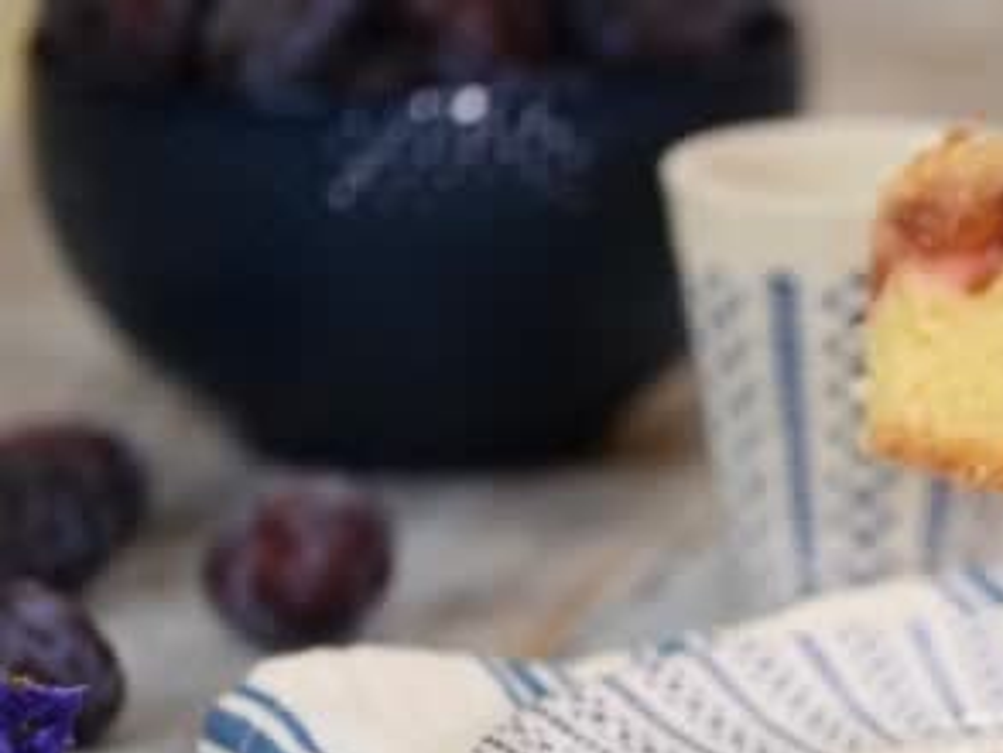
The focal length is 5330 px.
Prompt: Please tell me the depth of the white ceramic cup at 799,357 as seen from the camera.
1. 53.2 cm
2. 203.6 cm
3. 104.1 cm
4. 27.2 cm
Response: 3. 104.1 cm

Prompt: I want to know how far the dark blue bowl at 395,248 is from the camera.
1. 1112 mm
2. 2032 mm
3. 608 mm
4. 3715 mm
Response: 1. 1112 mm

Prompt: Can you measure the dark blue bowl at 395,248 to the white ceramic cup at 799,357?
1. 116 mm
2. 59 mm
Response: 1. 116 mm

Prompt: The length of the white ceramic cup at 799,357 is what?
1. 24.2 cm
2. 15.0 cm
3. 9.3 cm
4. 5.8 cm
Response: 3. 9.3 cm

